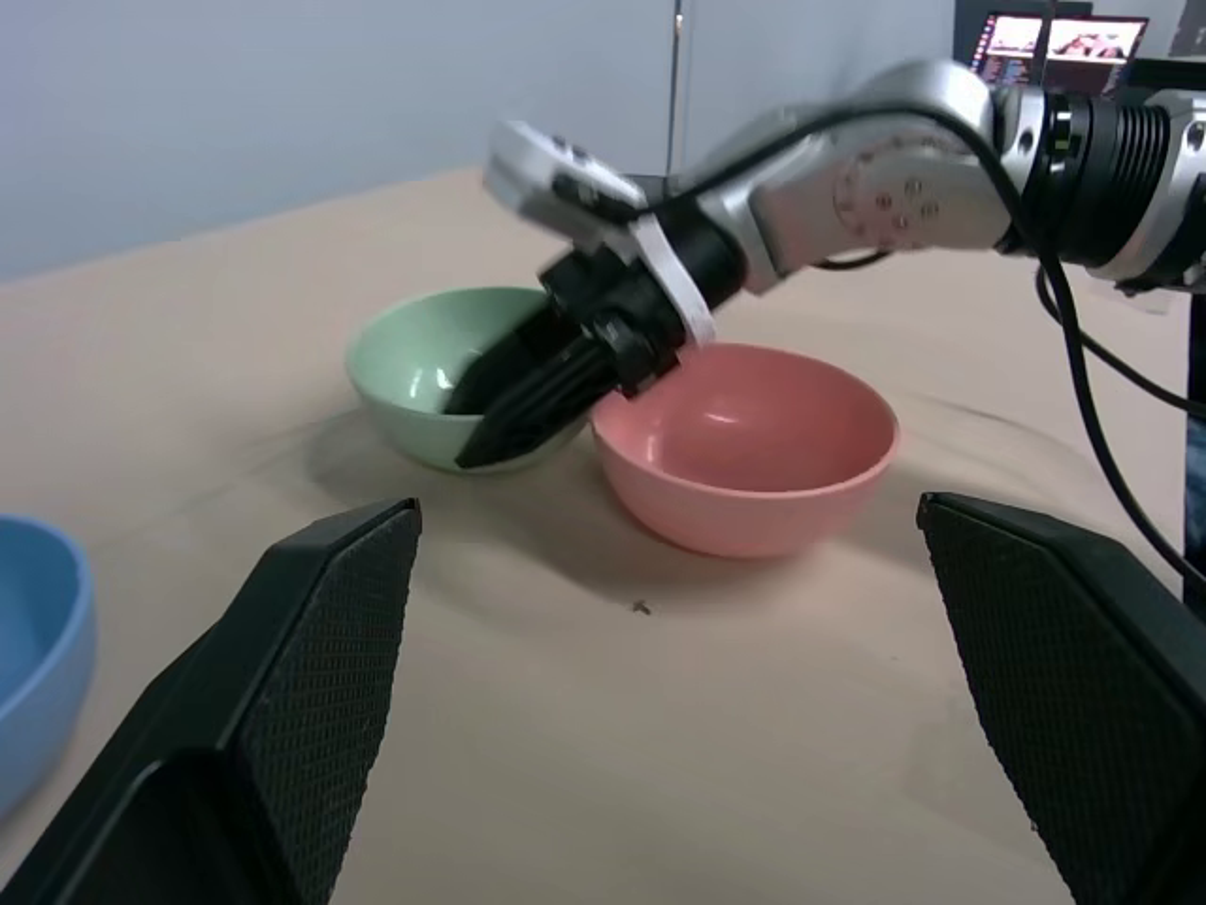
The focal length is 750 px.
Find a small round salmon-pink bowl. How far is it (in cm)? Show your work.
Location: (750, 453)
Opposite edges: (632, 513), (867, 384)
Apparent span = √((867 - 632)² + (513 - 384)²) = 268 px
True span ≈ 12.1 cm
Depth = focal length × true span / apparent span = 750 × 12.1 / 268 = 33.9 cm
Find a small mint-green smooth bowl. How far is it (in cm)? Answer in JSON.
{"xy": [407, 359], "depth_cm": 39.8}
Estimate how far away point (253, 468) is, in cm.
36.7
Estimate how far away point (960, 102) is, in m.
0.262
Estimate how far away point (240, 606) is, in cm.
6.9
